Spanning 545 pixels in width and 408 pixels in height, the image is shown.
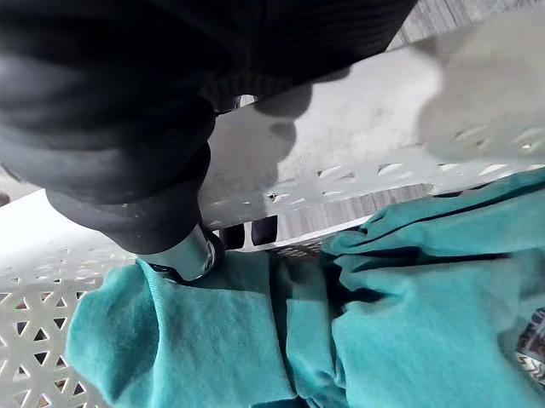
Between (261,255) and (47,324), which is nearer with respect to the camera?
(261,255)

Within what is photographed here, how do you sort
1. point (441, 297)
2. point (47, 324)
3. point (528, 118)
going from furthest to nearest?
point (47, 324), point (441, 297), point (528, 118)

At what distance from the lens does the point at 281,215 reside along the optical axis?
127 millimetres

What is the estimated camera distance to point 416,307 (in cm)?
10.2

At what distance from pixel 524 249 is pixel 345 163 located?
0.09 meters

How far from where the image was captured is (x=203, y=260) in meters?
0.09

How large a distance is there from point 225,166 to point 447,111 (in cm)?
6.5

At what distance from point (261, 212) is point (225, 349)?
0.06 m

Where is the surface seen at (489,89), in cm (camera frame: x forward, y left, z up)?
(7.2, -5.8, 3.1)

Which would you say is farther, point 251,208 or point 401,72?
point 251,208

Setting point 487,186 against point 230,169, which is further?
point 487,186

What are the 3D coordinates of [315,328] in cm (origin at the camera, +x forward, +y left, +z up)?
(10.8, -1.8, -5.2)

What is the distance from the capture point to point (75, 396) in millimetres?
181

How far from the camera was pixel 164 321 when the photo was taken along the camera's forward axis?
0.315ft

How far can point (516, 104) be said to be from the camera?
71mm

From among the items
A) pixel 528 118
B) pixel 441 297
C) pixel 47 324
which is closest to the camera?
pixel 528 118

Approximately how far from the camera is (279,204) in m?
0.10

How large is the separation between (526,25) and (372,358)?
0.382 feet

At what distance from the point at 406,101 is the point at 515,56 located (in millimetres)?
28

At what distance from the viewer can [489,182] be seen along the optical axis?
0.374ft

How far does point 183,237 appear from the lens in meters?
0.07

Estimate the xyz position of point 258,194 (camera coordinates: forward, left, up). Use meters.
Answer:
(0.085, 0.005, 0.003)
